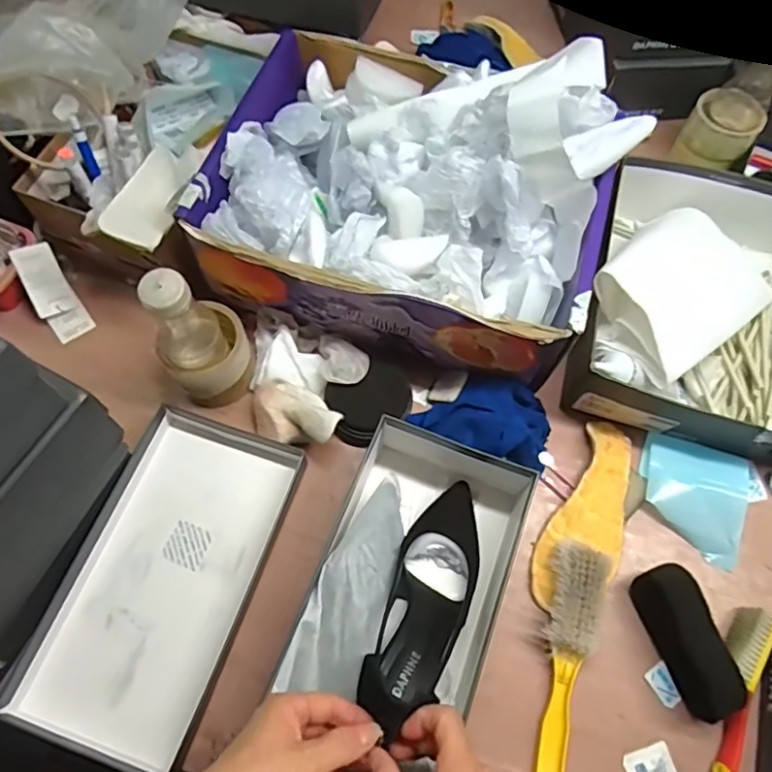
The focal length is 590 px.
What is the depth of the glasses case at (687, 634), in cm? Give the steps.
Opposite edges: (652, 567), (727, 717)
True span: about 15.5 cm
Span in pixels = sqrt((727 - 652)^2 + (717 - 567)^2) = 168 px
Distance from the camera = focal length * true span / span in pixels = 590 * 15.5 / 168 = 54.4 cm
